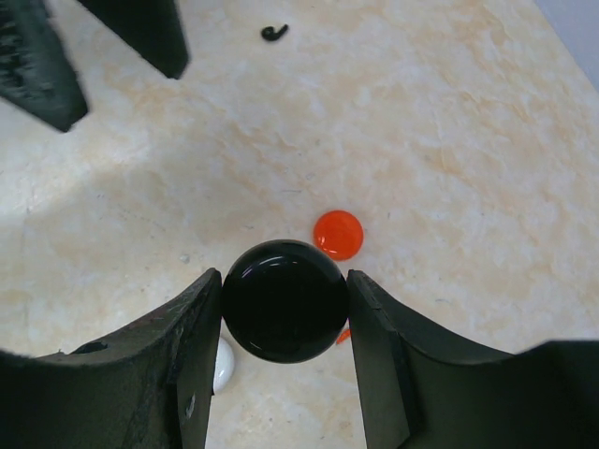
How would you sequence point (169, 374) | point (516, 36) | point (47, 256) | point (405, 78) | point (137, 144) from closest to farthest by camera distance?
1. point (169, 374)
2. point (47, 256)
3. point (137, 144)
4. point (405, 78)
5. point (516, 36)

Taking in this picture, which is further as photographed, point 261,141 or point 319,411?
point 261,141

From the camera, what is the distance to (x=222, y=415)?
0.318 metres

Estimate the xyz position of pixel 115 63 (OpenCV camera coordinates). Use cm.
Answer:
(-18.2, -16.2, 35.8)

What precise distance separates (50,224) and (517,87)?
1.731 ft

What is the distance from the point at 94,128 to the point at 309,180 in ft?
0.692

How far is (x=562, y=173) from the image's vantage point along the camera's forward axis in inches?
16.94

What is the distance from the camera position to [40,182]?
326 millimetres

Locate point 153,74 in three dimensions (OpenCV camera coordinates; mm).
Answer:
(-146, -153, 363)

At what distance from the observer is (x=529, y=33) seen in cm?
46.1

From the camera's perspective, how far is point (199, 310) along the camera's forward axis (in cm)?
10.5

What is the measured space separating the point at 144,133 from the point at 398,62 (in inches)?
11.32

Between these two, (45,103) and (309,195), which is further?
(309,195)

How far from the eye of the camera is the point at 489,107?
42.8 cm

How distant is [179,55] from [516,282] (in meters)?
0.395

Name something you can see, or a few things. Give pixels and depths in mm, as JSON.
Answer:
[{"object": "black earbud", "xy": [273, 33], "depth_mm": 389}, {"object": "white round case", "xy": [223, 365], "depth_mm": 308}, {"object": "red round case", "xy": [338, 234], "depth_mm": 347}, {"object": "black round case", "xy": [284, 301], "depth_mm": 132}]

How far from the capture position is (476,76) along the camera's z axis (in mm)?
433

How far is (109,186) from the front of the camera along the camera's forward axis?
1.103 feet
